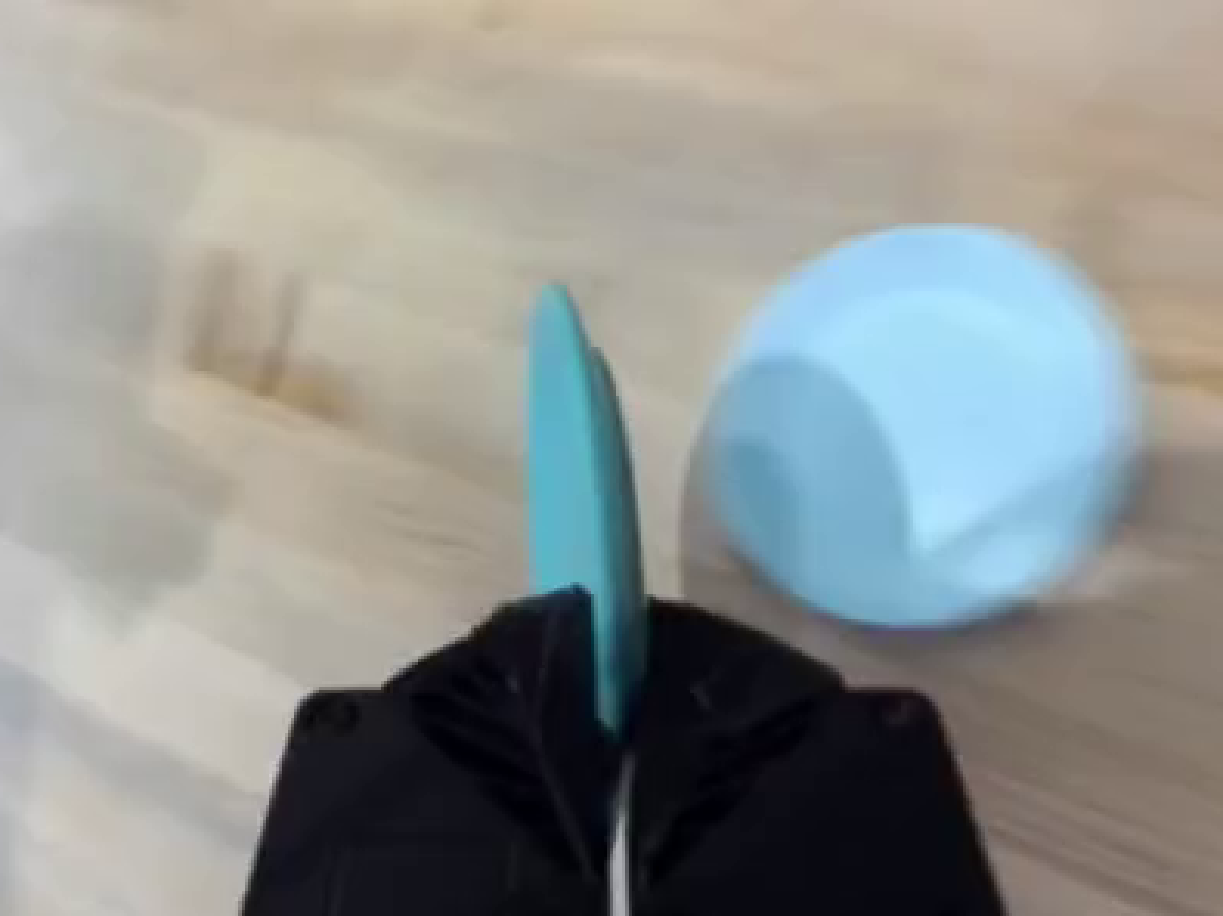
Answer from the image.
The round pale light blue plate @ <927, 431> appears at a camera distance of 32.4 cm.
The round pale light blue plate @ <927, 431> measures 11.8 cm across.
